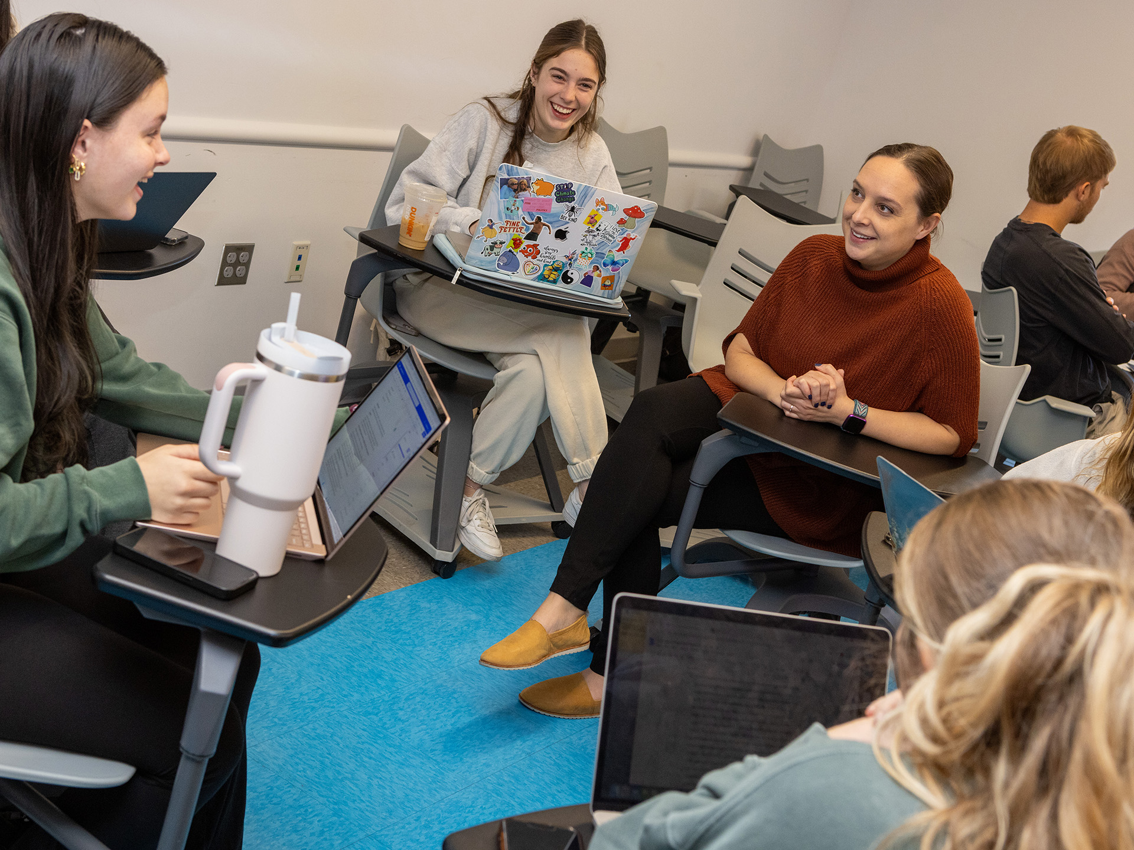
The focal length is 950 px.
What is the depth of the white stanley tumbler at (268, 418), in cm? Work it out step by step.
Endpoints: (299, 293), (218, 553)
Physical span ≈ 25.2 cm
Apparent span = √((299 - 218)² + (553 - 293)²) = 272 px
Distance = focal length · physical span / apparent span = 950 · 25.2 / 272 = 88.0 cm
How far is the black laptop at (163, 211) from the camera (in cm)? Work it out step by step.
Endpoints: (103, 252), (192, 172)
Physical span ≈ 23.8 cm
Apparent span = √((192 - 103)² + (252 - 172)²) = 120 px
Distance = focal length · physical span / apparent span = 950 · 23.8 / 120 = 188.4 cm
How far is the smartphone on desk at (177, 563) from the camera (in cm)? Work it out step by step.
Endpoints: (125, 533), (251, 589)
Physical span ≈ 13.1 cm
Apparent span = √((251 - 125)² + (589 - 533)²) = 138 px
Distance = focal length · physical span / apparent span = 950 · 13.1 / 138 = 90.2 cm
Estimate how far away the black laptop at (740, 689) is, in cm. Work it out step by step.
Endpoints: (603, 694), (882, 694)
Physical span ≈ 26.6 cm
Apparent span = 882 - 603 = 279 px
Distance = focal length · physical span / apparent span = 950 · 26.6 / 279 = 90.6 cm
